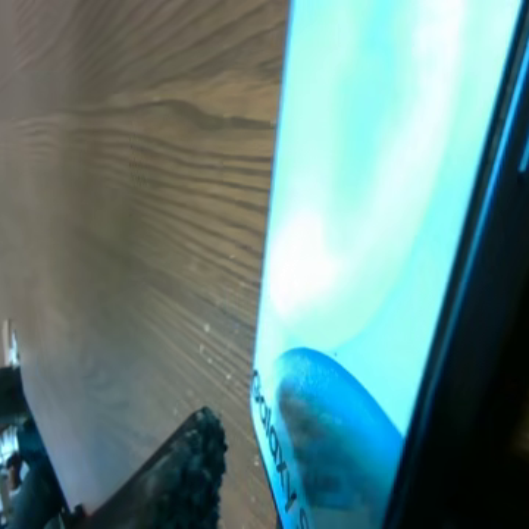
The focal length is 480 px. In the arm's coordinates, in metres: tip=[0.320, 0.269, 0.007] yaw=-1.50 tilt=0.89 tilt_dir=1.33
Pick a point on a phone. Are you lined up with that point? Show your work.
Phone: at (432, 85)
Spot straight below the gripper: (314, 436)
Error right in the image ≈ 0.024 m
Error up in the image ≈ 0.063 m
Image right, in the arm's axes = (cos(yaw), sin(yaw)) = (cos(-1.50), sin(-1.50)) = (0.071, -0.997)
Image up, in the arm's axes = (-sin(yaw), cos(yaw)) = (0.997, 0.071)
Move = error right × image right + error up × image up = 0.024 × (0.071, -0.997) + 0.063 × (0.997, 0.071) = (0.065, -0.019) m
New position = tip + move = (0.320, 0.269) + (0.065, -0.019) = (0.385, 0.250) m
Length of the move = √(0.065² + (-0.019)²) = 0.068 m
Lined up (within 0.02 m)? 0.068 ≥ 0.02, so no
